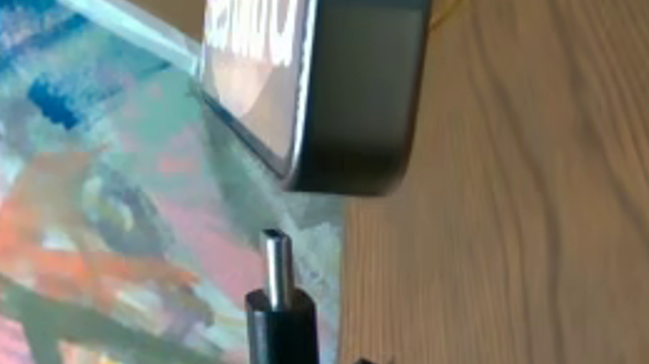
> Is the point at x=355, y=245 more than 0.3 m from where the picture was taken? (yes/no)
yes
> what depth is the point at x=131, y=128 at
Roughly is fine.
around 0.89 m
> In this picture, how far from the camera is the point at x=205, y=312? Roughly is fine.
around 1.06 m
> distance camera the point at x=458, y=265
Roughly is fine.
around 0.53 m
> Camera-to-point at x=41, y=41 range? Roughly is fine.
around 0.83 m
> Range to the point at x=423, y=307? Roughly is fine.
around 0.54 m
